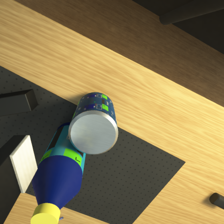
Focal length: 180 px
1. Looking at this photo, what's the depth of the block at (17,102)?
12.1 in
2. what's the real distance the bottle at (57,177) to the charger at (217,200)
16.9 in
3. What's the range from the camera to the bottle at (57,177)?
9.1 in
4. Which has more distance from the camera: the charger at (217,200) or the can at (94,124)?
the charger
